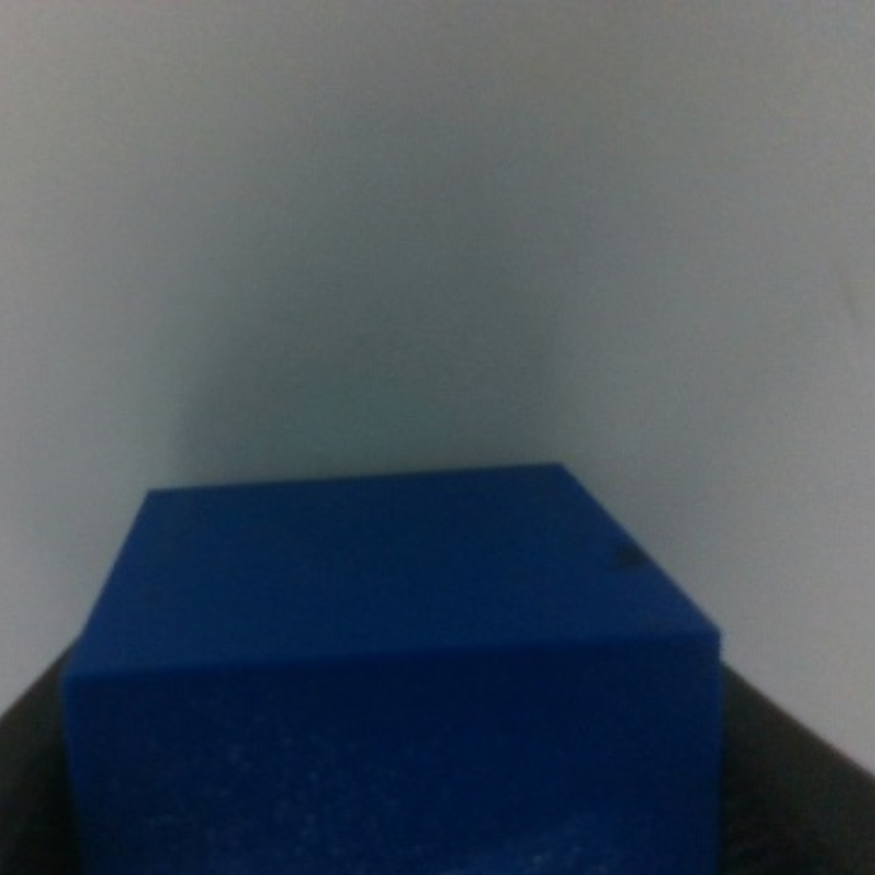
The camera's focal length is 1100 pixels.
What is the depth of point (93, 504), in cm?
14.5
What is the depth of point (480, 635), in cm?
9.4
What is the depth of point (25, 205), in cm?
13.9
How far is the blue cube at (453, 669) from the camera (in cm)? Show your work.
True size ≈ 5.5 cm
Opposite edges: (64, 669), (718, 669)
Size in pixels = 718 - 64 = 654 px
Depth = focal length × true size / size in pixels = 1100 × 5.5 / 654 = 9.3 cm
